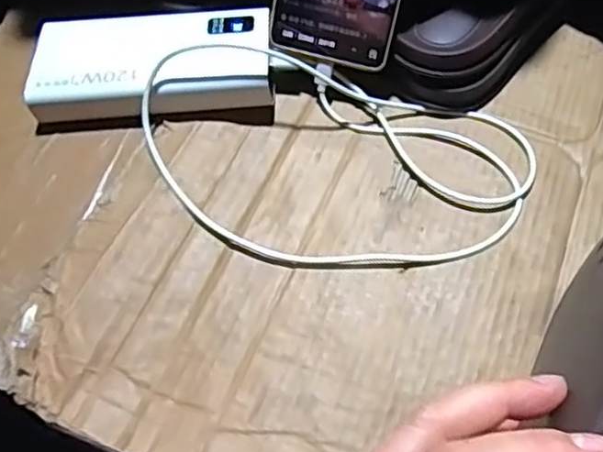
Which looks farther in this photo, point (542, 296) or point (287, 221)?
point (287, 221)

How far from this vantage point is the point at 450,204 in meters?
0.384

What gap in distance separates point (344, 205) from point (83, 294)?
0.148 metres

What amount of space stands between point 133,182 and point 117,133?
0.129ft

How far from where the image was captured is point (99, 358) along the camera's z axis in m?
0.364

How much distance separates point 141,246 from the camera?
1.269 ft

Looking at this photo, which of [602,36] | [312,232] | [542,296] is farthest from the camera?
[602,36]

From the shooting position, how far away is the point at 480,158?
395mm

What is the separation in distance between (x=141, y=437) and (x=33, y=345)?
72 mm

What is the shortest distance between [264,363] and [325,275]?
0.056 meters

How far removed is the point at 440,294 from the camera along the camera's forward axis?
0.358 m

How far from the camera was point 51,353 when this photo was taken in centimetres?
36.5

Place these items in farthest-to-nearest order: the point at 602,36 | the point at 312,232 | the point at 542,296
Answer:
the point at 602,36 > the point at 312,232 > the point at 542,296

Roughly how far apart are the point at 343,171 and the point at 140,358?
5.95 inches

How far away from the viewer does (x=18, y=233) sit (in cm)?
40.3

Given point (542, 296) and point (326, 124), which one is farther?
point (326, 124)

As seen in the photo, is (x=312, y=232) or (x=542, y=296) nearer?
(x=542, y=296)

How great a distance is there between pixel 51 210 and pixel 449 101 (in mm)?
244

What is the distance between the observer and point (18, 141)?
43.1cm

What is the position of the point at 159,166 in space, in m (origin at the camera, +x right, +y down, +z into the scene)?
(-0.082, -0.037, 0.406)

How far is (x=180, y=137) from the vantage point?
41.6 centimetres

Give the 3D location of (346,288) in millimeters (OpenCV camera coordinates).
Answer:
(27, 33, 372)

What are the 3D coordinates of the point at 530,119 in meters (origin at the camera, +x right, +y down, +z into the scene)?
(0.150, -0.069, 0.407)
